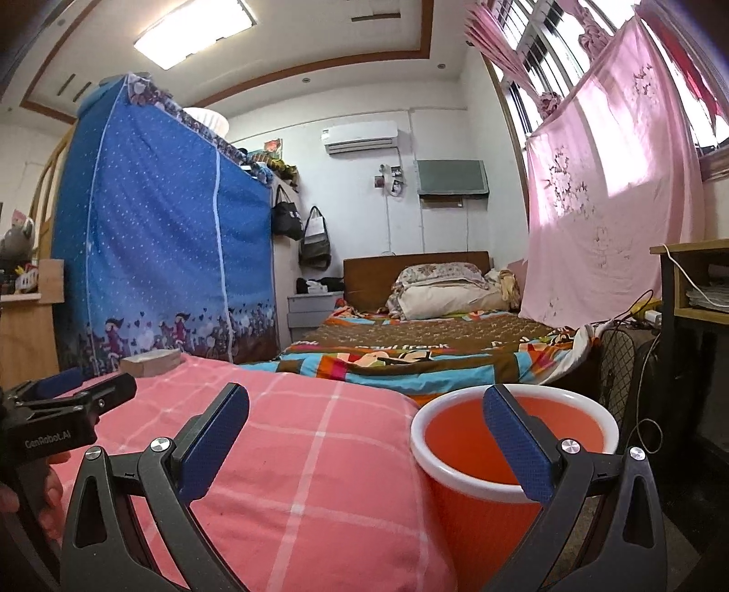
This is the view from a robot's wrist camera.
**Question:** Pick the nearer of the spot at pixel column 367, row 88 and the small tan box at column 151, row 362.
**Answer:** The small tan box at column 151, row 362

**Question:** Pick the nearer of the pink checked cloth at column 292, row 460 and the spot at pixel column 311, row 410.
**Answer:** The pink checked cloth at column 292, row 460

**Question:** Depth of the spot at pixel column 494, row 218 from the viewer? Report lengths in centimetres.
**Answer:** About 241.1 cm

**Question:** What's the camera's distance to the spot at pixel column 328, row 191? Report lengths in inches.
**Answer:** About 109.6 in

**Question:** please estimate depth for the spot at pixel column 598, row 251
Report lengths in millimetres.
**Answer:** About 937 mm

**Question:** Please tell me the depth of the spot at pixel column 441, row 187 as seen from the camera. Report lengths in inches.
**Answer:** About 99.7 in

